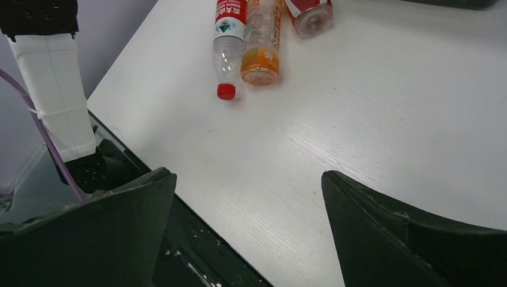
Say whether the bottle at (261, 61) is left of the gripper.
No.
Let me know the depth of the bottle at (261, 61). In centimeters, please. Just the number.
40.6
